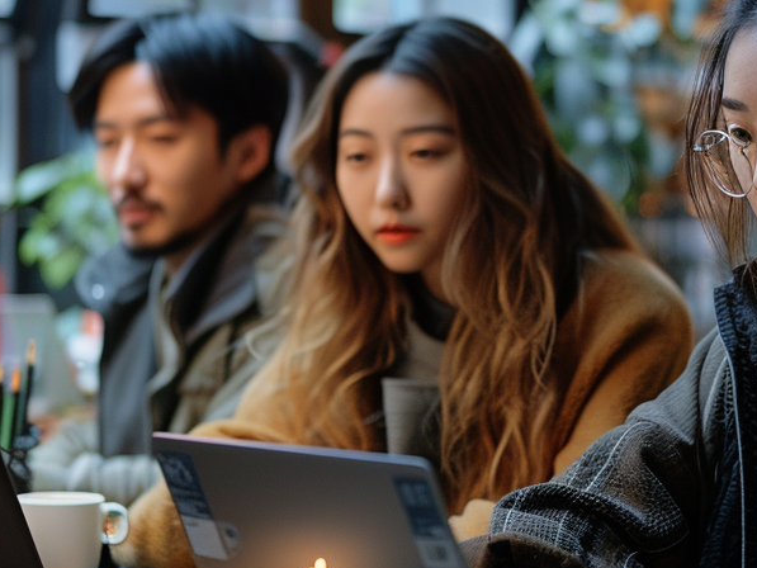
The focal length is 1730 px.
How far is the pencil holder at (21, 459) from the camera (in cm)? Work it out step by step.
Edges: (30, 424), (18, 494)
Real span ≈ 8.5 cm
Span in pixels = sqrt((30 - 18)^2 + (494 - 424)^2) = 71 px
Distance = focal length * real span / span in pixels = 1730 * 8.5 / 71 = 207.1 cm
